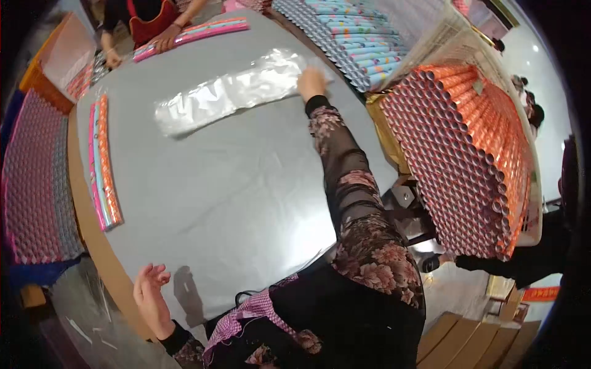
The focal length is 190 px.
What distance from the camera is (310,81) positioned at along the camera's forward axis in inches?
16.78

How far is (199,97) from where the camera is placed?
0.441m

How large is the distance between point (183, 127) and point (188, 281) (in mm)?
385

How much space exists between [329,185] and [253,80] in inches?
14.88

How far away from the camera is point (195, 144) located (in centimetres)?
42.4

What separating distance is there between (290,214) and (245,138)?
21.6cm

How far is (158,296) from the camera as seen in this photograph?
27.0 cm

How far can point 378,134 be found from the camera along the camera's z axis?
1.680 feet

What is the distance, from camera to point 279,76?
48.8cm

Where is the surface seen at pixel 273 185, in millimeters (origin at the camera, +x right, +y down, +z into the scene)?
(-33, 5, 456)

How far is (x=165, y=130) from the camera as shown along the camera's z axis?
15.41 inches

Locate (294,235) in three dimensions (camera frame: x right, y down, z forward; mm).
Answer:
(18, 126, 451)

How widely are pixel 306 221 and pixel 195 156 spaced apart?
0.316 meters

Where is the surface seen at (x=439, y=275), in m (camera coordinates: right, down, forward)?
(1.111, 0.678, 0.927)

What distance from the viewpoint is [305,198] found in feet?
1.548

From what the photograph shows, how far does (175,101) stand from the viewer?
43.2 centimetres

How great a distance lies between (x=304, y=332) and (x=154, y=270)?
318mm
